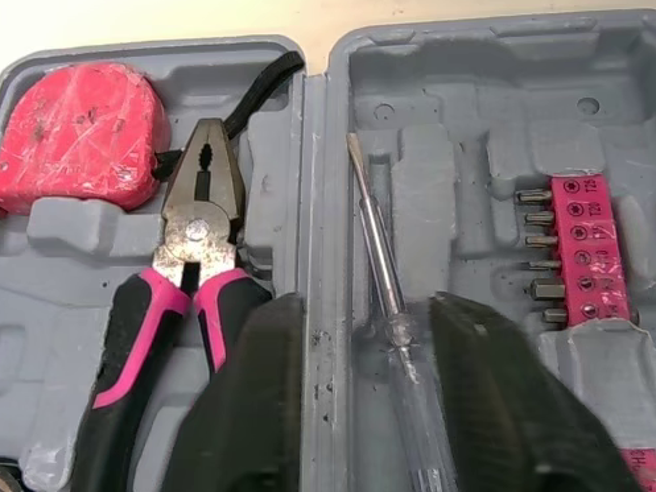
the spot at pixel (453, 263) camera range: 162 mm.
the spot at pixel (430, 78) depth (from camera): 190 mm.
the spot at pixel (34, 414) depth value: 149 mm.
sensor-to-spot at pixel (23, 426) distance: 155 mm.
estimated depth of the spot at pixel (503, 190): 161 mm.
